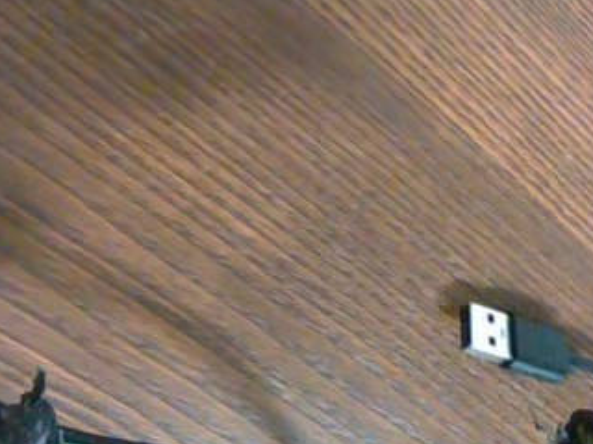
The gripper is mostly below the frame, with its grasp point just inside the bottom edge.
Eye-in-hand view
Query: What's the spacing between the jaw tips and the USB-A plug seen at (508, 341)?
[a] 19.9 centimetres
[b] 4.6 centimetres
[c] 12.2 centimetres
[d] 7.5 centimetres
Result: d
